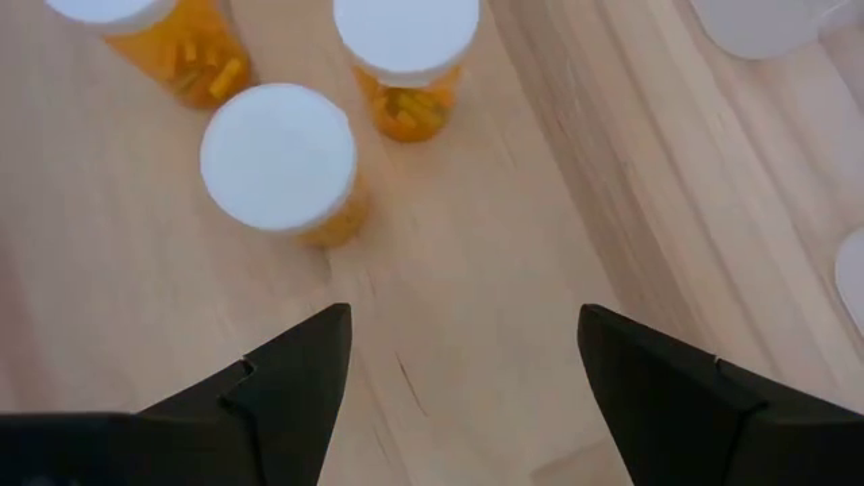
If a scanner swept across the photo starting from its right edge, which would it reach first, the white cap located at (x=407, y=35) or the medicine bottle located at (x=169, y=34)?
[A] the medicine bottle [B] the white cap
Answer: [B] the white cap
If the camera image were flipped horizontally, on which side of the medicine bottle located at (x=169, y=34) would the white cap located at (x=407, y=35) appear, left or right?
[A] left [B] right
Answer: [A] left
